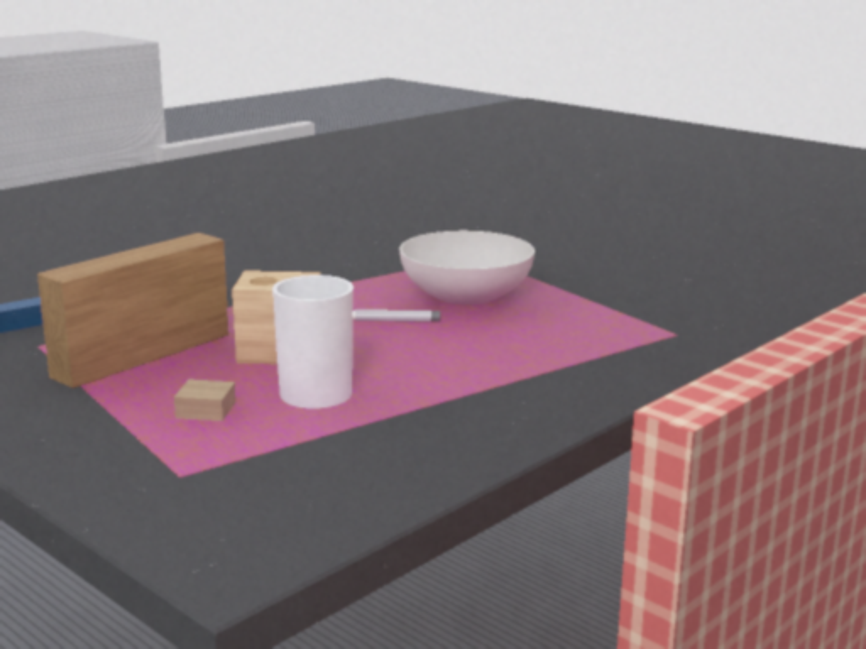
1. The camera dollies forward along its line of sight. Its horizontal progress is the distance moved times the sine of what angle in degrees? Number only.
70
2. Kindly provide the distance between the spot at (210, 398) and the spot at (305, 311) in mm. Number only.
89
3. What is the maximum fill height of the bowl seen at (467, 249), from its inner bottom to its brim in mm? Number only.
42
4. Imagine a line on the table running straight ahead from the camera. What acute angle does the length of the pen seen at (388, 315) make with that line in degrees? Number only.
89
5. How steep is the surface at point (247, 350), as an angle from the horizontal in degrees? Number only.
90
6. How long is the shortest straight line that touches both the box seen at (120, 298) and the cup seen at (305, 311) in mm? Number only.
112
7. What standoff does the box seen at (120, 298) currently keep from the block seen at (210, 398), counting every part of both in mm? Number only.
80
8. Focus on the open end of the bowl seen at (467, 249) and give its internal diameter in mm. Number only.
119
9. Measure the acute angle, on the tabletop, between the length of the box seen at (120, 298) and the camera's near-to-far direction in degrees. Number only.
40
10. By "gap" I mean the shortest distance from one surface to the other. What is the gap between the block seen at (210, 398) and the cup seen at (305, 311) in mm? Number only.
32
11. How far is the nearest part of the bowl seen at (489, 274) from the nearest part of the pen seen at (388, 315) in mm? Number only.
24
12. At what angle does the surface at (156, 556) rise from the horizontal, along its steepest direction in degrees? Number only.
0
